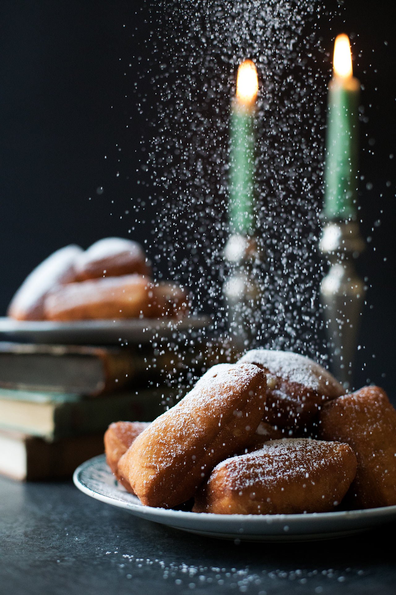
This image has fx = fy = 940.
Operator: How far into the scene is the silver candlestick holder seen at 342,294, counting from the camera? Report lengths in centimeters.
Robot: about 70.0 cm
Operator: Give the depth of the candle flame seen at 342,56 relative to the camera. Report lengths in centimeters.
Robot: about 57.7 cm
Operator: In terms of distance from the camera, does the green taper candle seen at 341,135 exceed the golden fried beignet seen at 280,479? True or false?
Robot: true
Operator: Find the distance between the stack of beignets seen at 96,285 and the camera. Report lengths in centimeters.
Robot: about 76.1 cm
Operator: What is the distance between the camera and pixel 292,385? Report lengths in centimeters.
Robot: about 49.9 cm
Operator: How far away from the viewer does pixel 198,203 sit? Report lengths in centimeters.
Robot: about 55.2 cm
Operator: distance from camera to pixel 302,163? Report lengths in centimeters.
Robot: about 55.8 cm
Operator: What's the range from the camera to pixel 238,445? Report lengths in centimeters.
Robot: about 47.4 cm
